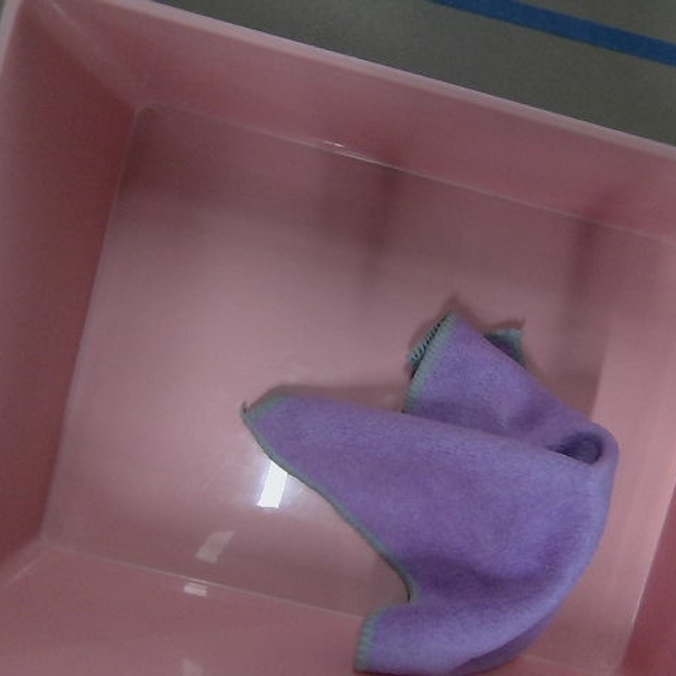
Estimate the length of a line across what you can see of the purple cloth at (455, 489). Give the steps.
Actual size: about 13.5 cm
Opposite edges: (408, 384), (526, 644)
Apparent size = sqrt((526 - 408)^2 + (644 - 384)^2) = 286 px
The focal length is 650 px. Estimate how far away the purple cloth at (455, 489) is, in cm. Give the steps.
Depth = focal length * actual size / apparent size = 650 * 13.5 / 286 = 30.7 cm
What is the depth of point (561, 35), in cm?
31.1
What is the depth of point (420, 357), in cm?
30.9
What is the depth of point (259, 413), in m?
0.306
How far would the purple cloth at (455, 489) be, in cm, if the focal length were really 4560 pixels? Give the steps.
Depth = focal length * actual size / apparent size = 4560 * 13.5 / 286 = 215.2 cm
